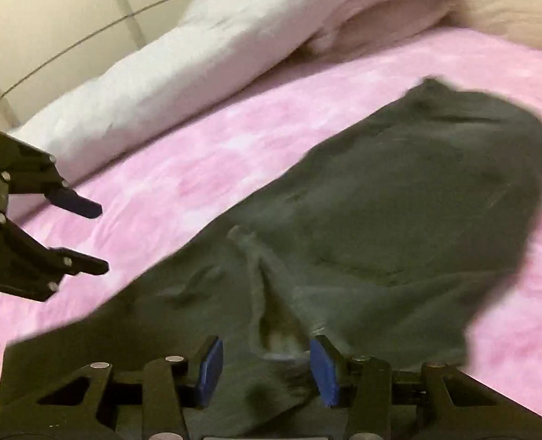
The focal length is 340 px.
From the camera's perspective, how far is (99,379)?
7.1cm

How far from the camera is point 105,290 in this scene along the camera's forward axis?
31.9 cm

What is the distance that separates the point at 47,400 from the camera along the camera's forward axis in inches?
2.34

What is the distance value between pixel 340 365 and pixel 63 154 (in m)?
0.629

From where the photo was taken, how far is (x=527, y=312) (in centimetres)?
18.5

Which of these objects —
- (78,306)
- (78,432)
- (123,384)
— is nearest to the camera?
(78,432)

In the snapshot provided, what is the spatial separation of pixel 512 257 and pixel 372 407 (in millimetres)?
226

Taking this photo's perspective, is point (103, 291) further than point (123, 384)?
Yes

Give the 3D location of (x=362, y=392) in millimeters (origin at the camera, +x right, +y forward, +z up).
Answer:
(23, 72, -41)

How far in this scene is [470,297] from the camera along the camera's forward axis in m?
0.201

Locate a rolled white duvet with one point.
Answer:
(221,46)

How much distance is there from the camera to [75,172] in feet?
1.825

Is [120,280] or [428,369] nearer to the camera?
[428,369]

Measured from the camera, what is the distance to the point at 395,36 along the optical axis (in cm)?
66.2

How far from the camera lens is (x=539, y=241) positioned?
0.722 ft

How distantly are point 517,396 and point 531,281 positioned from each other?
9.3cm

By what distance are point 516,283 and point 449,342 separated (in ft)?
0.266

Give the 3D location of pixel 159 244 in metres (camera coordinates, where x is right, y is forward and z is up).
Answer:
(-0.119, 0.344, -0.025)
